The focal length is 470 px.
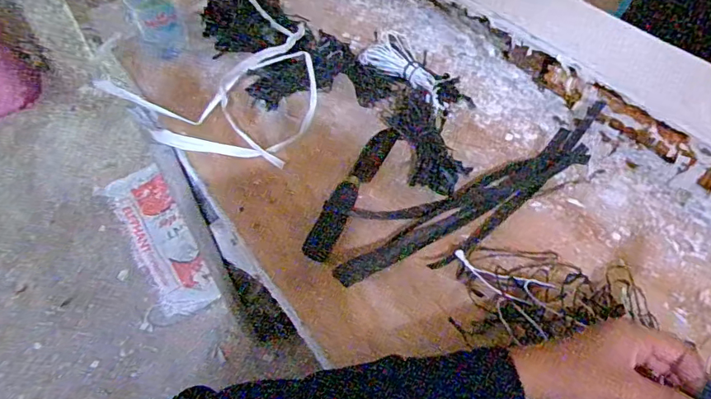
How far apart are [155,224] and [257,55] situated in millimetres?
925

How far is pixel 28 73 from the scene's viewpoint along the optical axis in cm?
162.7

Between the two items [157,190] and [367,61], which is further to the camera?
[157,190]

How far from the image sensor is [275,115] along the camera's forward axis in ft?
2.00

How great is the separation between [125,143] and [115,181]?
0.14 metres

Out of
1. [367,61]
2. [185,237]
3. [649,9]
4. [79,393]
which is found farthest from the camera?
[185,237]

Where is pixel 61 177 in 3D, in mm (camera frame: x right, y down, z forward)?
(-923, -69, 1471)

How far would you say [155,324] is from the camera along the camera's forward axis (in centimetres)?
122.8

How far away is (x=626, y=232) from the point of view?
1.658 ft

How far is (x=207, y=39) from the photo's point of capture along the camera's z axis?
0.69 metres

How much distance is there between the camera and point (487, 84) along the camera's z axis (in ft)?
2.11

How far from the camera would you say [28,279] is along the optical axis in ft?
4.11

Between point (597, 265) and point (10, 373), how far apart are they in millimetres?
1310

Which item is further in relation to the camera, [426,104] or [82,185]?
[82,185]

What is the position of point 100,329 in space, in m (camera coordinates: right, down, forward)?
(-0.669, 0.341, 1.229)

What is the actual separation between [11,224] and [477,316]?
1.57 meters

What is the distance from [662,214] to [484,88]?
0.26 meters

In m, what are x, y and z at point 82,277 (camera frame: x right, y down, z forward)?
(-0.741, 0.212, 1.274)

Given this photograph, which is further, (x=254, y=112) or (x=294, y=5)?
(x=294, y=5)

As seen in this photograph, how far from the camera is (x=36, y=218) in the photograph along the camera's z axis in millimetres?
1483

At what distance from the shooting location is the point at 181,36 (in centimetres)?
66.8

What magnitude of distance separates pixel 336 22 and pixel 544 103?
33.1 centimetres

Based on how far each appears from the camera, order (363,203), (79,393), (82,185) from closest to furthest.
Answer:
(363,203) < (79,393) < (82,185)
